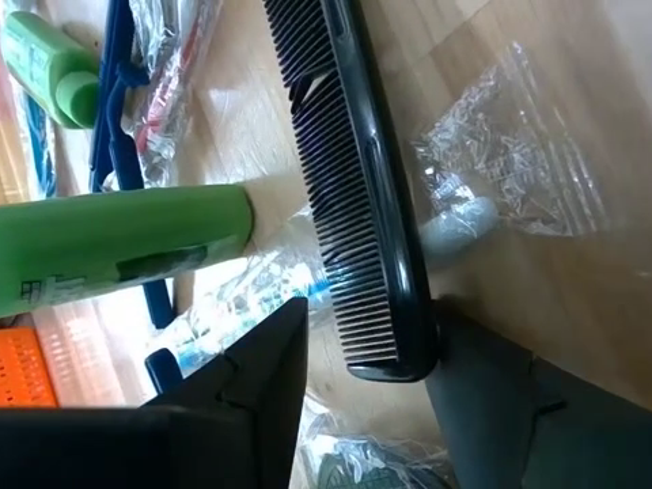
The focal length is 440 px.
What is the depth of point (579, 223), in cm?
8.0
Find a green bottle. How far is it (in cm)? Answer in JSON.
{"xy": [21, 257], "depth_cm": 9.9}
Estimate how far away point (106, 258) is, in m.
0.112
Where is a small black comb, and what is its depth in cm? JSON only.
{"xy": [341, 120], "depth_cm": 9.5}
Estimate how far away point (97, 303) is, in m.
0.267
